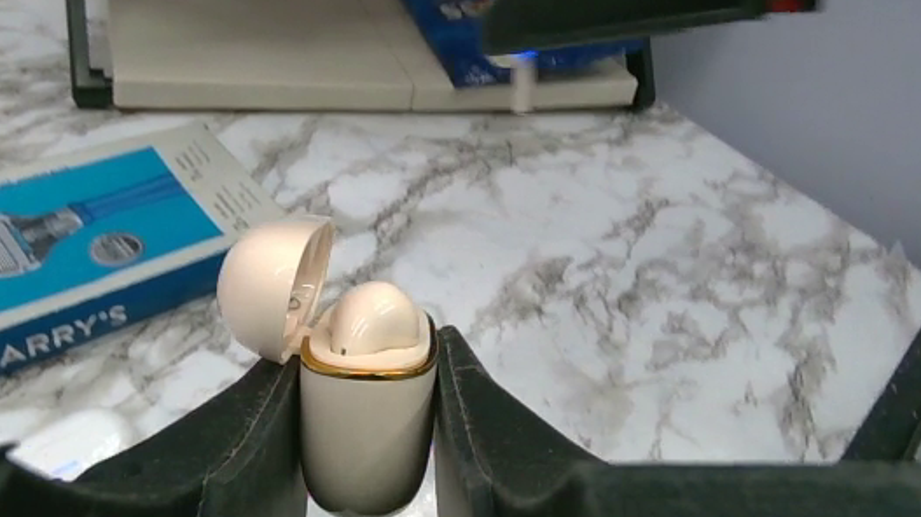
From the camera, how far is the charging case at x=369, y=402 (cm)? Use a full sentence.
Along the camera's viewing axis, the charging case at x=369, y=402 is 10.5 centimetres out.
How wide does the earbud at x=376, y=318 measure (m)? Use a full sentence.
The earbud at x=376, y=318 measures 0.015 metres across.
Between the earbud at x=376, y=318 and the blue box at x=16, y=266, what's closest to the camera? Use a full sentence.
Out of the earbud at x=376, y=318 and the blue box at x=16, y=266, closest to the camera is the earbud.
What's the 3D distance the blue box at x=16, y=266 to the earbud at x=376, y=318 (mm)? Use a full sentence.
The segment joining the blue box at x=16, y=266 and the earbud at x=376, y=318 has a length of 296 millimetres.
